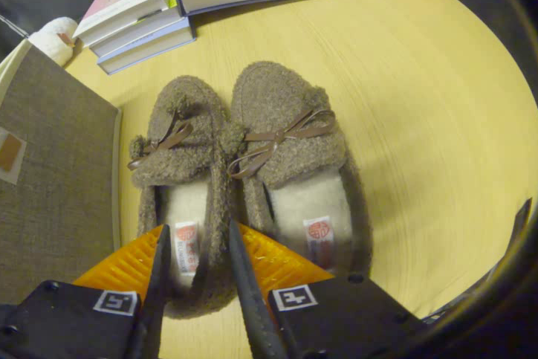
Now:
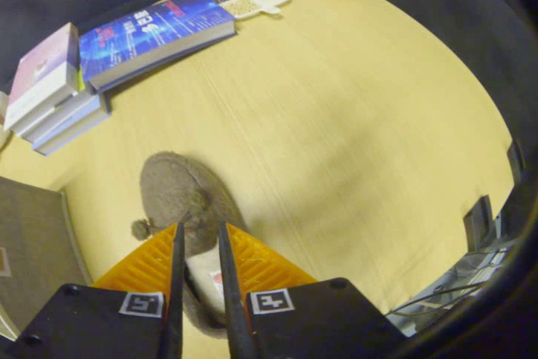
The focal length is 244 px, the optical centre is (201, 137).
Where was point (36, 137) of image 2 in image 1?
[105, 51]
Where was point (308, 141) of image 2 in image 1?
[407, 94]
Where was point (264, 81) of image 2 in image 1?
[364, 34]
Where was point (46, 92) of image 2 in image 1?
[135, 2]
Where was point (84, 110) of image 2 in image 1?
[169, 28]
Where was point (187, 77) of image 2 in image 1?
[286, 19]
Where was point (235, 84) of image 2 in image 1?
[336, 31]
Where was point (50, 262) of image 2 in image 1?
[78, 178]
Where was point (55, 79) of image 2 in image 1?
out of view
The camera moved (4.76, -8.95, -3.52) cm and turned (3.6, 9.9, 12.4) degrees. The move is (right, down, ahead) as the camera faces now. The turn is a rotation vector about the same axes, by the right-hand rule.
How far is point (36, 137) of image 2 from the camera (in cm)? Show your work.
Same point in image 1: (105, 51)
Lens distortion: too large to triangulate
Depth ≈ 35.7 cm
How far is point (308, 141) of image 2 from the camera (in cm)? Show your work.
Same point in image 1: (407, 94)
Lens distortion: too large to triangulate
Depth ≈ 26.5 cm
